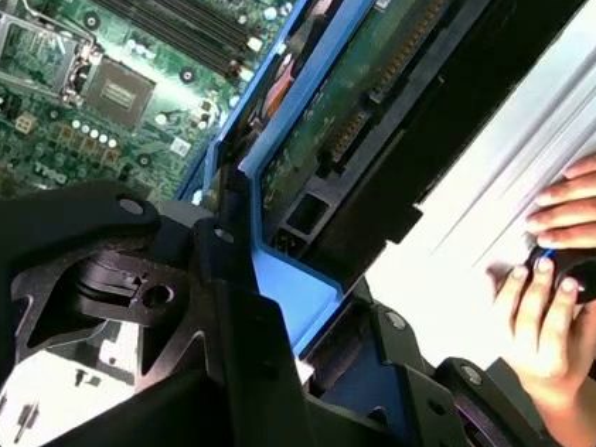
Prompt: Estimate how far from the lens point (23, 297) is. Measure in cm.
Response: 8.3

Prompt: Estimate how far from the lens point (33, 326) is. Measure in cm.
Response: 9.1

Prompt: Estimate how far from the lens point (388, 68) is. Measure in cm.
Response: 12.1

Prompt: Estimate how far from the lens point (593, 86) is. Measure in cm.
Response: 45.7

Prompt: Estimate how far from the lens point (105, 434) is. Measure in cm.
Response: 6.6

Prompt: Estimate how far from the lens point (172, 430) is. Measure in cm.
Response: 7.2

